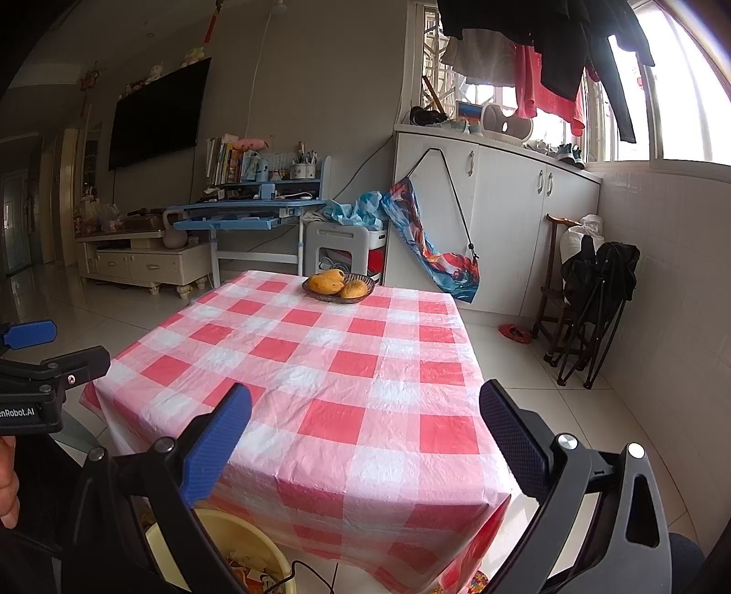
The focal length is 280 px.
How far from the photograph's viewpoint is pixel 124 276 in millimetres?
1692

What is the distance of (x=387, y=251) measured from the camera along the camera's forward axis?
171.4 centimetres

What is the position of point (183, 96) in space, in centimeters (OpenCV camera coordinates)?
(-156.8, -180.2, 153.1)

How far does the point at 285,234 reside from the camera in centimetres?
189.9

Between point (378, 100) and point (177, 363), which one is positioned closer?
point (177, 363)

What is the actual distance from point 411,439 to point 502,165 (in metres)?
1.74

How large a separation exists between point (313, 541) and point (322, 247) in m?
1.65

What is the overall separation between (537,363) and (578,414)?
436 mm

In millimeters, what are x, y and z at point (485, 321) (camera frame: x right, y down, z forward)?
(812, 112, 1777)

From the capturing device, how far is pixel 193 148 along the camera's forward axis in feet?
5.83

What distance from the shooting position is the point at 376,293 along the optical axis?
1.901 feet

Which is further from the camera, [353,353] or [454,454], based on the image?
[353,353]

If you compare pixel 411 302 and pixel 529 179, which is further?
pixel 529 179

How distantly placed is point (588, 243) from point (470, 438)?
1.55m

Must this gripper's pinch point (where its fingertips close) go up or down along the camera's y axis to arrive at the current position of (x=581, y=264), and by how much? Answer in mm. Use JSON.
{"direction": "up", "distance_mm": 254}

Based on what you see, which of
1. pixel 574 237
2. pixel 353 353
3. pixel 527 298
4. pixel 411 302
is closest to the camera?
pixel 353 353

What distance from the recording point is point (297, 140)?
5.731ft

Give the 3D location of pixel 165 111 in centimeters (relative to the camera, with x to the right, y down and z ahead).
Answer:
(-177.9, -172.3, 157.4)

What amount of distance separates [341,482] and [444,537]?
113 millimetres

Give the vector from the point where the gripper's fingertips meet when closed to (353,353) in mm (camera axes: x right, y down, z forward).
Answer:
(-17, 29, 244)

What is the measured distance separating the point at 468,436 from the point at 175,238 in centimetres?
214.6

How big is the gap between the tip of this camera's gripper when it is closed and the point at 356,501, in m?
0.12

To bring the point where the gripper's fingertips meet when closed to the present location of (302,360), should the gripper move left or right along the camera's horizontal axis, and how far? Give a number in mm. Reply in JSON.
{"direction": "left", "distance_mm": 80}

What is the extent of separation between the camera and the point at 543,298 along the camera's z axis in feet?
5.32

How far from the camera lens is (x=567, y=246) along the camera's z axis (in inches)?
56.40

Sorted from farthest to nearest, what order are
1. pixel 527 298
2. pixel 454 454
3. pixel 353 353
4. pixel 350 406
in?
pixel 527 298
pixel 353 353
pixel 350 406
pixel 454 454

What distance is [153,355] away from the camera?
0.31 metres
